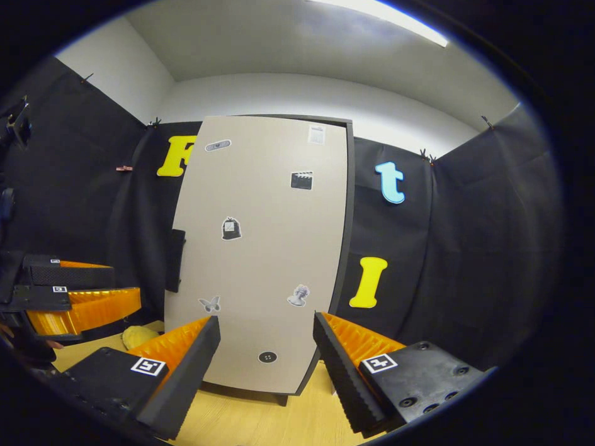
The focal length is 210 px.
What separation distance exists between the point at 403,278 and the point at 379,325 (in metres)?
0.329

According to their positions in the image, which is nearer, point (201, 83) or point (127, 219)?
point (127, 219)

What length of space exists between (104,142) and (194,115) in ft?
2.376

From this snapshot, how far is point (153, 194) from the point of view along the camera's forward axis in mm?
932

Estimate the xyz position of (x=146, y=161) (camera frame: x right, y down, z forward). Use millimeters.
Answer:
(-916, -452, 950)

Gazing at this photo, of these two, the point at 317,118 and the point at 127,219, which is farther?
the point at 127,219

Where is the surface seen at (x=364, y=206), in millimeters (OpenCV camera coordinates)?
(379, -107, 1099)

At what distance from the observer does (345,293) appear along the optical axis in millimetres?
1002

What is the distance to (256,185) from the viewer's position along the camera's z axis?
1.353ft

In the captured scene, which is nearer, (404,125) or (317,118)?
(317,118)

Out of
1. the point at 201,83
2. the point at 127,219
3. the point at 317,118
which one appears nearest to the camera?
the point at 317,118

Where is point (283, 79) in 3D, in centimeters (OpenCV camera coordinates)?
(-4.6, -137.9, 131.6)

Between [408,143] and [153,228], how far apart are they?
1.787m

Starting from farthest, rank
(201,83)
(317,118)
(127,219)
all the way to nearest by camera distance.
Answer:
(201,83) → (127,219) → (317,118)

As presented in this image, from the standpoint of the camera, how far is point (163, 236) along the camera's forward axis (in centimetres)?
88.6

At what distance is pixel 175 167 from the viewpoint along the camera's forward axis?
99.2 centimetres

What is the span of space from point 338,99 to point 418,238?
4.159ft

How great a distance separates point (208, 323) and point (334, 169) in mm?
413

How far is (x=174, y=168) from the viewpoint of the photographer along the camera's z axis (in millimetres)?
990

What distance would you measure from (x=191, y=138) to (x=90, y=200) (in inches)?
29.68

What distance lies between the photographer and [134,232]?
853 mm

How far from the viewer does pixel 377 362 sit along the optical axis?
71 mm

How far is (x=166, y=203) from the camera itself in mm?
922
